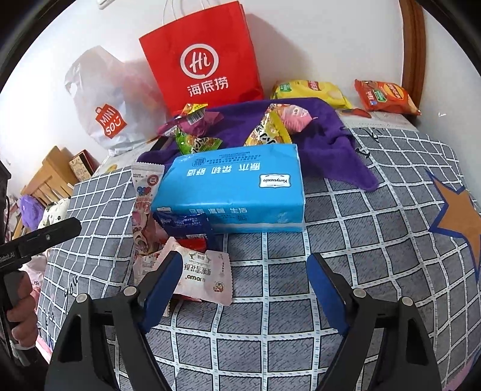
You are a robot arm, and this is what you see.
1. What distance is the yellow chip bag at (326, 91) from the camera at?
342mm.
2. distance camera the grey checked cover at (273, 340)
120mm.
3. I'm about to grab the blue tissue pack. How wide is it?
92mm.
